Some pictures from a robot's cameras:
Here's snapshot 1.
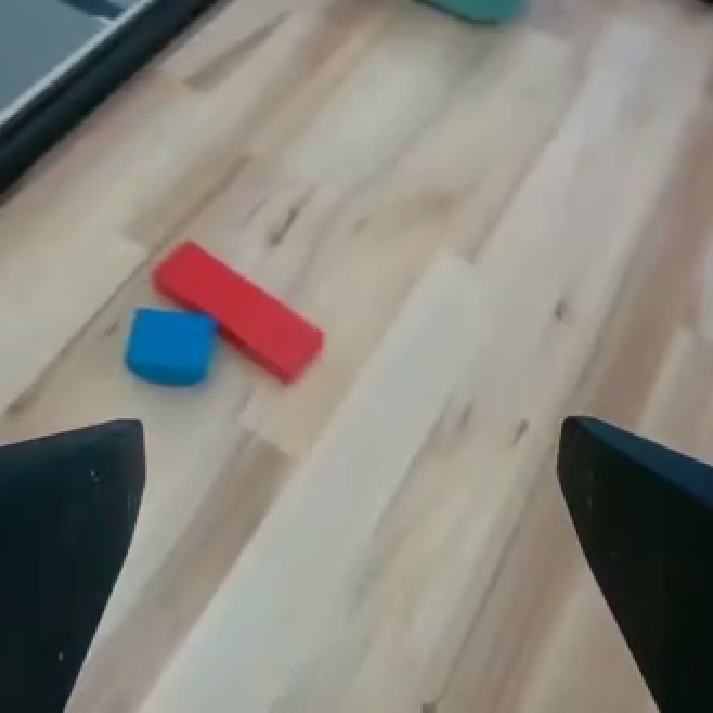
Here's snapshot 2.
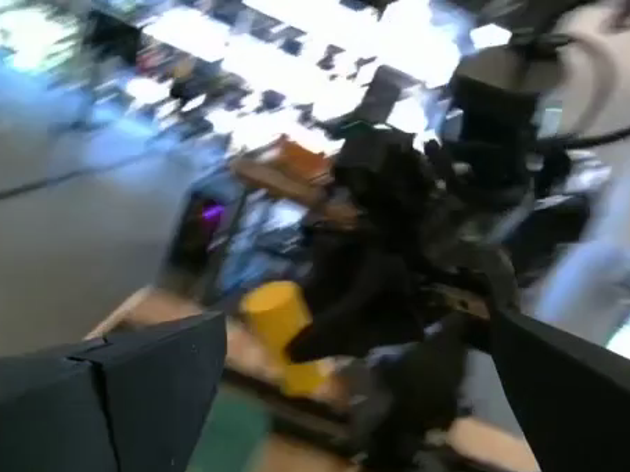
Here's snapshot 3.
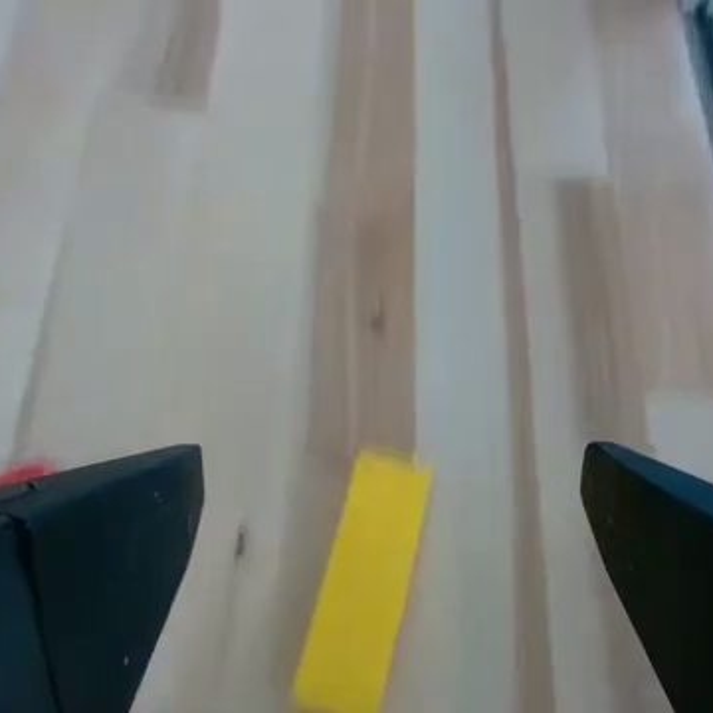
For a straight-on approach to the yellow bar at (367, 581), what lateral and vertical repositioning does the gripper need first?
Adjust 1 millimetre left and 68 millimetres down.

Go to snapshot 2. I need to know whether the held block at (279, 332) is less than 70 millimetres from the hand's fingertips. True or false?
False.

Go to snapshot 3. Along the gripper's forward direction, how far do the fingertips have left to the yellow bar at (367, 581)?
Around 57 millimetres forward.

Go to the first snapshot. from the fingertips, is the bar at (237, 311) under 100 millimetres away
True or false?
False.

